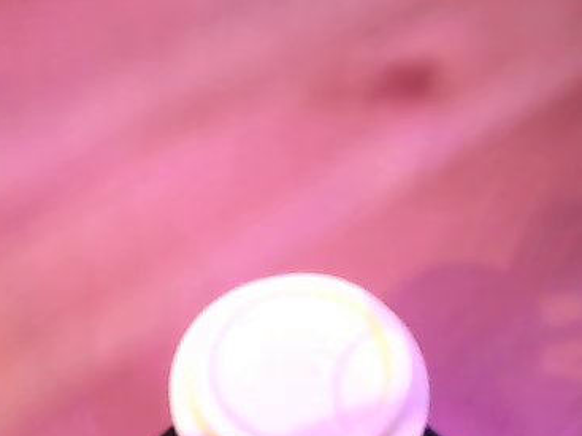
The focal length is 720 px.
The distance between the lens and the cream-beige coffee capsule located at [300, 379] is 4 inches.
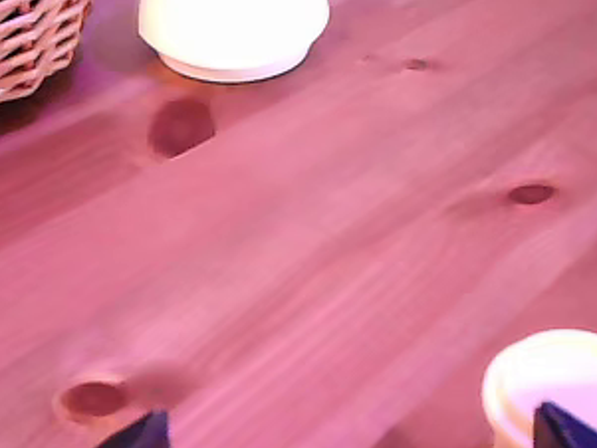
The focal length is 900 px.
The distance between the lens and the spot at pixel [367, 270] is 11 inches.
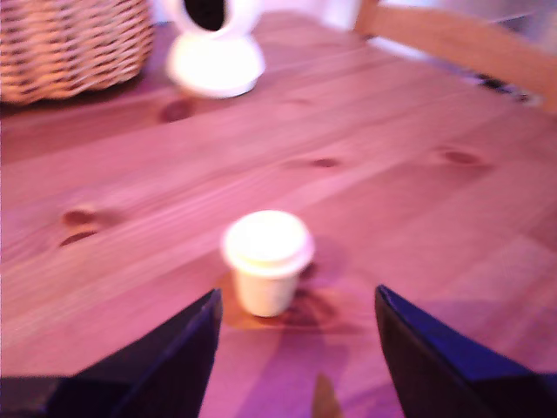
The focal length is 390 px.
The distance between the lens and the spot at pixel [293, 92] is 15 inches.
